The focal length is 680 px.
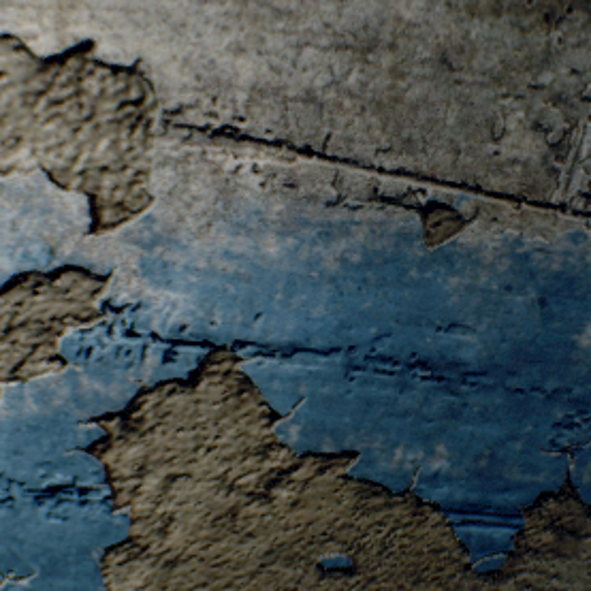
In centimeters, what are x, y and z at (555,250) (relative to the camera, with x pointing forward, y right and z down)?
(107, 43, -8)

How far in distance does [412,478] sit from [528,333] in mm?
359

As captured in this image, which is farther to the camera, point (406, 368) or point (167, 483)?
point (167, 483)

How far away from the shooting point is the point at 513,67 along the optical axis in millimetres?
946

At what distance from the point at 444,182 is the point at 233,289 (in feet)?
1.21

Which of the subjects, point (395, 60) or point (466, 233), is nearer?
point (395, 60)

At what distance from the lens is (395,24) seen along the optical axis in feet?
3.04

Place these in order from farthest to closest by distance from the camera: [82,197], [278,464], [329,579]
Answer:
[329,579] → [278,464] → [82,197]

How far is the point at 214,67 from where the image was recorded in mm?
959

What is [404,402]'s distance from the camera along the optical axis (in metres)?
1.20

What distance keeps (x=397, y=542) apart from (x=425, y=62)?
0.91 m

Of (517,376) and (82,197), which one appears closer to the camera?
(82,197)

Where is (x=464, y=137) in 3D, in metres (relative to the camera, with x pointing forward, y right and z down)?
(0.99, 0.26, -0.24)

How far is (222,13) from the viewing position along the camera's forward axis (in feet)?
3.05

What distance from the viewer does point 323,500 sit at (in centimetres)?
129

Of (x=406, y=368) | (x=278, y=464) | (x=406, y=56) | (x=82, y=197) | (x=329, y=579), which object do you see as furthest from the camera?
(x=329, y=579)

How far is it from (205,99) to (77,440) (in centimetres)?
61

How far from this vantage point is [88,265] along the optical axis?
1.09 metres

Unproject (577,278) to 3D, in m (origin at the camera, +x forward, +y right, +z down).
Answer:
(1.09, 0.48, -0.03)

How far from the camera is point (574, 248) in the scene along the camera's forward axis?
107cm

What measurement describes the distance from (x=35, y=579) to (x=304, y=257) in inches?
31.2

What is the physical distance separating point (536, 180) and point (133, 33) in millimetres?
610

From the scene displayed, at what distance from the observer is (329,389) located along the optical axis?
1.19 meters
